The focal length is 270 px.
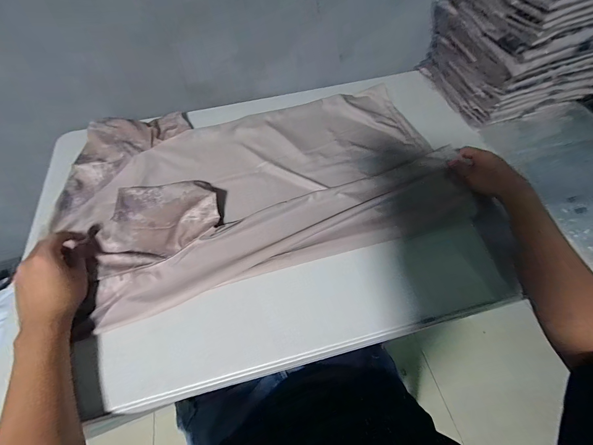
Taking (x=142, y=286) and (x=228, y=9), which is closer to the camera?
(x=142, y=286)

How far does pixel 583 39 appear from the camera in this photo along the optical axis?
1.529 feet

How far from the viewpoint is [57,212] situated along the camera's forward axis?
0.499m

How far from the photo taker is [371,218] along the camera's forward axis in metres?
0.494

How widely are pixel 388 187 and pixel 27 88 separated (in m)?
0.788

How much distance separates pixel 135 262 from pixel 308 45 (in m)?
0.597

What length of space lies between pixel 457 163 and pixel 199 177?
0.510 m

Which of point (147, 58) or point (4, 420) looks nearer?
point (4, 420)

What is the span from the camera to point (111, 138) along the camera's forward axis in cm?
56.8

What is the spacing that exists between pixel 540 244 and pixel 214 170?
580 millimetres

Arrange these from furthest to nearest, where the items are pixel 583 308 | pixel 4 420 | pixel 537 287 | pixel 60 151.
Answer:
pixel 60 151 > pixel 537 287 > pixel 583 308 > pixel 4 420

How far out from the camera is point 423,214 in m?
0.515

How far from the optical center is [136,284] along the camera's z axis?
1.431 ft

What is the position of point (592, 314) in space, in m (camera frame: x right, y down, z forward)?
(0.393, 0.123, 0.360)

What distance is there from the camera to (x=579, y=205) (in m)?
0.497

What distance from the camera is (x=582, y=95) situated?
0.585m

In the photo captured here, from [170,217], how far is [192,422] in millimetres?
370

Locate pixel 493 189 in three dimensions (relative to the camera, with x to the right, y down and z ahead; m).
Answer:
(0.335, -0.057, 0.460)

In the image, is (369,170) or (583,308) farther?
(369,170)

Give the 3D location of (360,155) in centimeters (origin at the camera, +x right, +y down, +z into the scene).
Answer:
(13.6, -14.3, 57.6)

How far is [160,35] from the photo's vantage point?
1.819 ft

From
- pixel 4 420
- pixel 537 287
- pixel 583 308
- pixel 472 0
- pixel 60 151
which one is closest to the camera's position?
pixel 4 420

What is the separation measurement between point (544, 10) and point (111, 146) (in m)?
0.803
